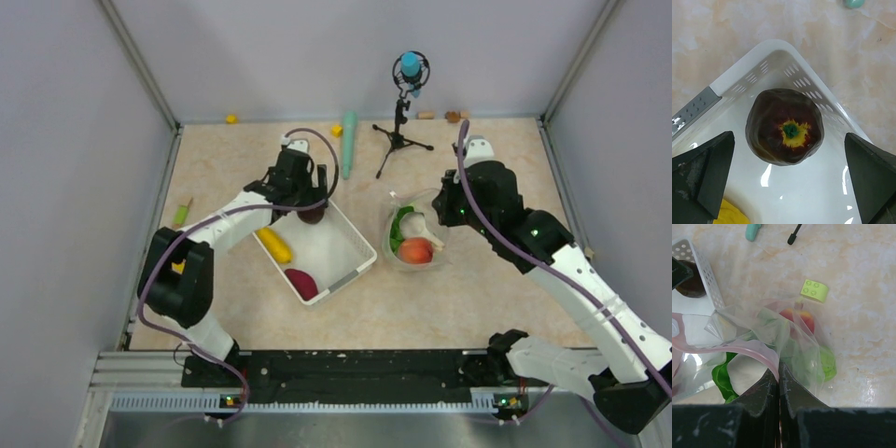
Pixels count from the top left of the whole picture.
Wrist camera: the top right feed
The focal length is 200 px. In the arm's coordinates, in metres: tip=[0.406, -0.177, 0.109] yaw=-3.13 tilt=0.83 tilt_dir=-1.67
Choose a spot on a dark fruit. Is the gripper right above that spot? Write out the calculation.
Dark fruit: at (785, 127)
Spot straight below the gripper: (787, 138)
Error right in the image ≈ -0.002 m
Error up in the image ≈ 0.008 m
Image right, in the arm's axes = (cos(yaw), sin(yaw)) = (cos(-3.13), sin(-3.13)) = (-1.000, -0.012)
Image up, in the arm's axes = (-sin(yaw), cos(yaw)) = (0.012, -1.000)
Move = error right * image right + error up * image up = -0.002 * (-1.000, -0.012) + 0.008 * (0.012, -1.000) = (0.002, -0.008) m
Goal = tip + move = (0.406, -0.177) + (0.002, -0.008) = (0.408, -0.185) m
Length of the move = sqrt(0.002^2 + (-0.008)^2) = 0.008 m
Lined up (within 0.02 m)? 0.008 < 0.02, so yes
